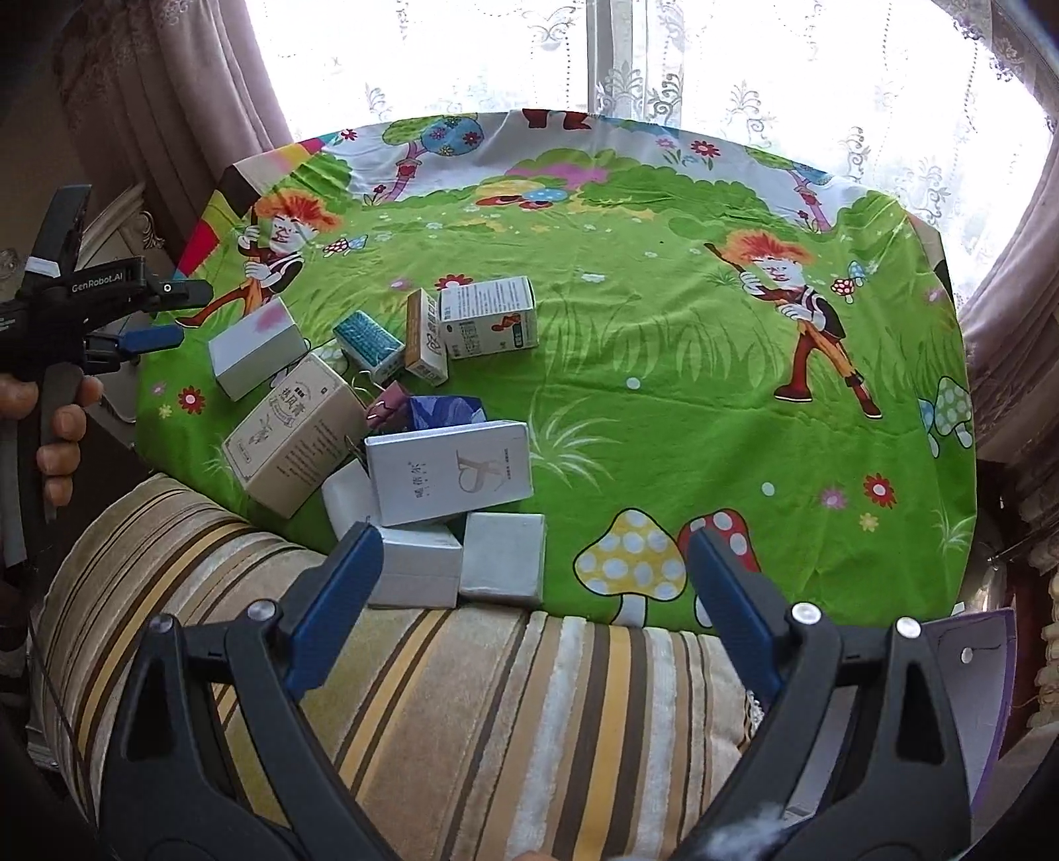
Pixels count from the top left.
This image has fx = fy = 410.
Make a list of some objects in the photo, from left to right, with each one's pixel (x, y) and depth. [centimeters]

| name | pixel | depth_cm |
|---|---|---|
| white box | [267, 340] | 28.9 |
| beige box | [284, 450] | 21.3 |
| teal box | [376, 351] | 28.2 |
| white box | [422, 563] | 17.5 |
| beige box | [425, 354] | 27.5 |
| blue plastic package | [428, 411] | 24.3 |
| white box | [430, 473] | 19.5 |
| white box | [477, 318] | 27.7 |
| white box | [504, 553] | 19.2 |
| green cartoon tablecloth | [764, 348] | 30.2 |

